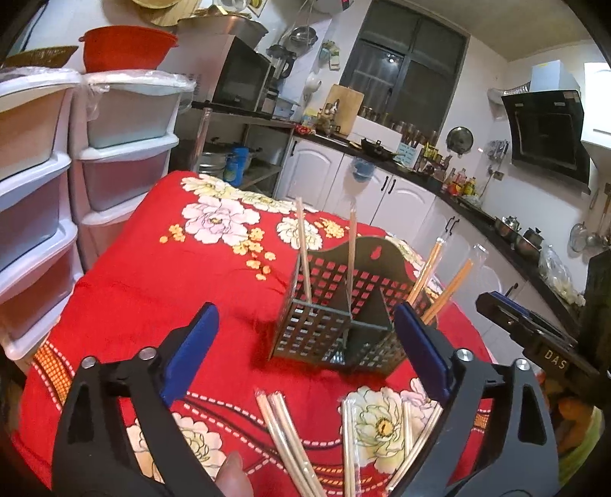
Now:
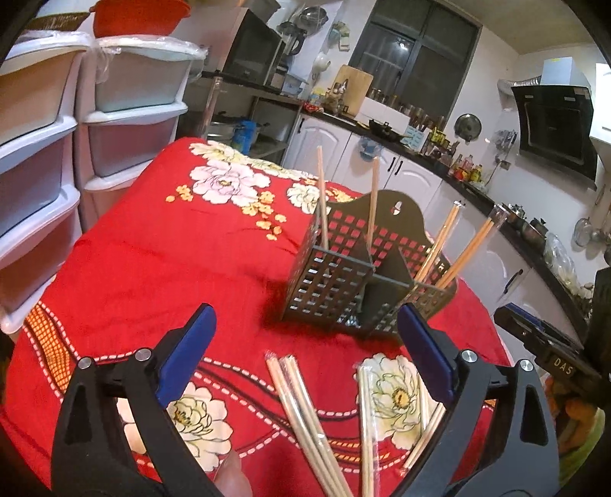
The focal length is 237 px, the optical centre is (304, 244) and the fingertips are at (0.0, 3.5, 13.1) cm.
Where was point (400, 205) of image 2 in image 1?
[380, 250]
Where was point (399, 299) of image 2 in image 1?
[379, 339]
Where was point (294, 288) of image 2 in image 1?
[280, 332]
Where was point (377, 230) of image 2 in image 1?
[358, 274]
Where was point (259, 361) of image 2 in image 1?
[250, 398]
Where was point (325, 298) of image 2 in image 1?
[308, 341]
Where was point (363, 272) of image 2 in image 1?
[342, 319]
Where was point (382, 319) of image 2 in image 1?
[365, 356]
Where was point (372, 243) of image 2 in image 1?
[353, 287]
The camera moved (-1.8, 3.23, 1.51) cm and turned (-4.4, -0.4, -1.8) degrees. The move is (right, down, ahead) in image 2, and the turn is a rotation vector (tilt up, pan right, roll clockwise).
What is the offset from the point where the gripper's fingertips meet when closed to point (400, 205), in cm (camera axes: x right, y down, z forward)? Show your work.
In image 1: (380, 250)
Lens distortion: too large to triangulate
Depth ≈ 24.8 cm
Right of the camera ≈ 10.8 cm
Down from the camera ≈ -4.3 cm
Offset = (right, down, depth) − fingertips = (10.8, -4.3, 24.8) − (0.0, 3.5, 13.1) = (10.8, -7.8, 11.7) cm
Between the fingers? no
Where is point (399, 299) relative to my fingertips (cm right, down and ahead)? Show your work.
In image 1: (379, 339)
Lens distortion: small
With the camera's turn undone = (379, 339) rotated by (4.4, 0.4, 1.8) degrees = (376, 321)
Disparity in x = 376 − 399 = -23 px
Pixels from centre = 376 − 304 = 72 px
Depth = (focal length × move right − pixels from centre × move ahead) ÷ disparity = (237 × (-1.8) − 72 × 1.51) ÷ (-23) = (-426.6 − 108.72) ÷ (-23) = -535.32 ÷ (-23) = 23.3 cm
Right of the camera ≈ 10.1 cm
Down from the camera ≈ 5.9 cm
Offset = (right, down, depth) − fingertips = (10.1, 5.9, 23.3) − (0.0, 3.5, 13.1) = (10.1, 2.4, 10.2) cm
Between the fingers? no
